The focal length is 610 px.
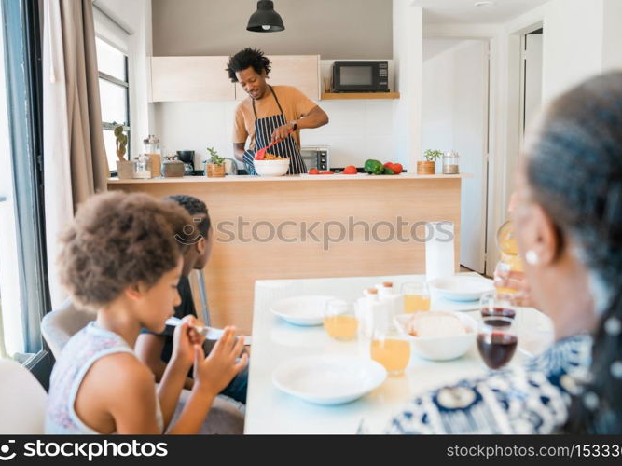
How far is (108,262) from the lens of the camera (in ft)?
3.79

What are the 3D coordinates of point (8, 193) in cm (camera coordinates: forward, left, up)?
(279, 138, 18)

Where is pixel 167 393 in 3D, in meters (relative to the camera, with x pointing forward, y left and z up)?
(1.37, 0.32, -0.36)

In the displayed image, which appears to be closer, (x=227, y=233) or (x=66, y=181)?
(x=66, y=181)

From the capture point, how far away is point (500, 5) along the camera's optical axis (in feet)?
15.1

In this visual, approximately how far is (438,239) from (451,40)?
169 inches

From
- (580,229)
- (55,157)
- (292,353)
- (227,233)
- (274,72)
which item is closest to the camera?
(580,229)

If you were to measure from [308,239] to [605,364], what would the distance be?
307 cm

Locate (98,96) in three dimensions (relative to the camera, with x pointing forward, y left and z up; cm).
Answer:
(326, 114, 73)

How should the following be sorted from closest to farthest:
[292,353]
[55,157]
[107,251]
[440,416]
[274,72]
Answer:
[440,416], [107,251], [292,353], [55,157], [274,72]

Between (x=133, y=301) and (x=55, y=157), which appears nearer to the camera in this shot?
(x=133, y=301)

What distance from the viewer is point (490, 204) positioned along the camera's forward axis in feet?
17.8

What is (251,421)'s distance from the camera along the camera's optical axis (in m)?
1.07

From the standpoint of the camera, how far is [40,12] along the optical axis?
288cm

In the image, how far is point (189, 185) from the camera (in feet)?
11.5

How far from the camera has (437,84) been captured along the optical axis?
6.80m

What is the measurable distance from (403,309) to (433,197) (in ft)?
7.11

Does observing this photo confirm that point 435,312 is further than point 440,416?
Yes

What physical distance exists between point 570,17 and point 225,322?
3.05 m

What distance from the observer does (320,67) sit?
539 cm

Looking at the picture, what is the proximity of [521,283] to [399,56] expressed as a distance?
420 cm

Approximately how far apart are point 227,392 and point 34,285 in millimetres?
1518

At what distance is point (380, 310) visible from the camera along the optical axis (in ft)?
4.76
